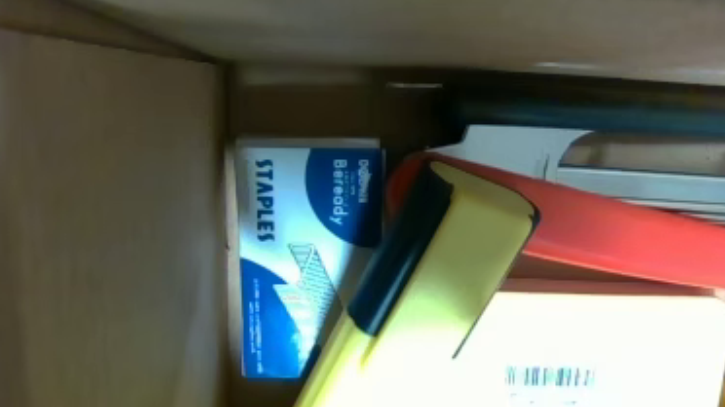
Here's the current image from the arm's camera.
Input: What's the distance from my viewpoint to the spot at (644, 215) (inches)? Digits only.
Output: 4.9
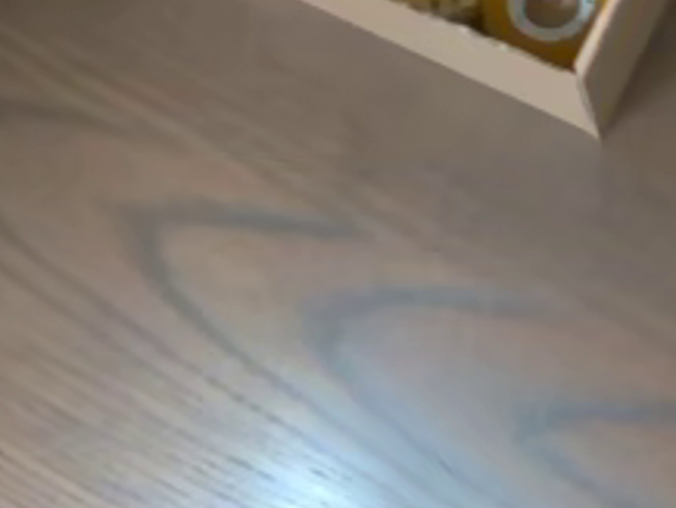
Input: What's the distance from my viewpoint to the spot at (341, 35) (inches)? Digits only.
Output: 17.8
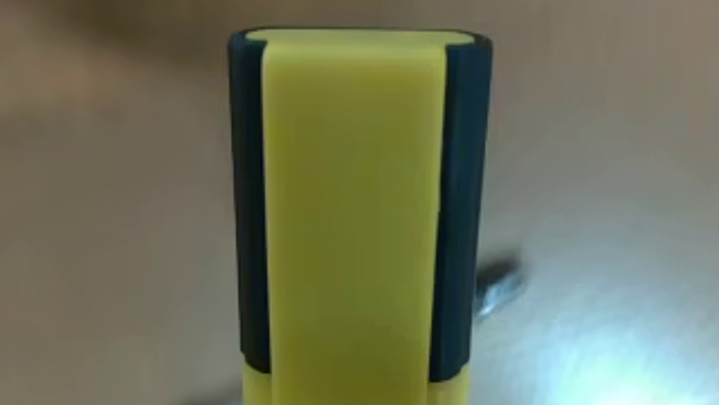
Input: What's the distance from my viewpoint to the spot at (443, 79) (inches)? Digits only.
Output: 2.4
